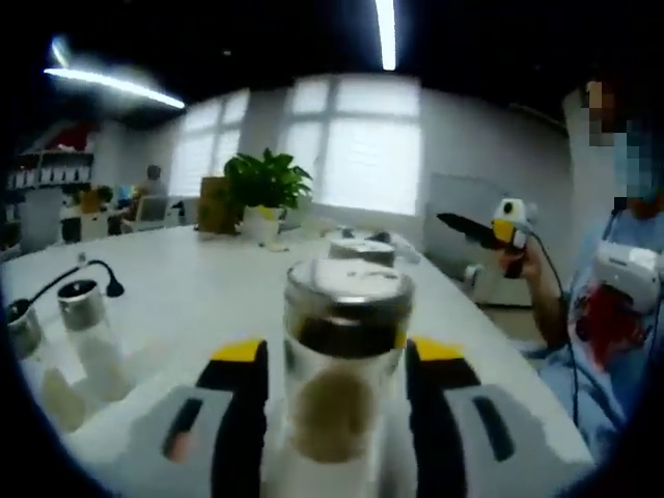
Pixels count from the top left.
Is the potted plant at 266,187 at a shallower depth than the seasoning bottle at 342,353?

No.

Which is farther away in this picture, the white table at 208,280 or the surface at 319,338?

The white table at 208,280.

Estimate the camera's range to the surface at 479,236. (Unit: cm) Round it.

33 centimeters.

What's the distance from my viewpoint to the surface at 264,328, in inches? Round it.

10 inches.

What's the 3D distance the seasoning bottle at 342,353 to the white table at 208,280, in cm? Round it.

38 centimeters.

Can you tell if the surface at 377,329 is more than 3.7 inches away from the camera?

No.

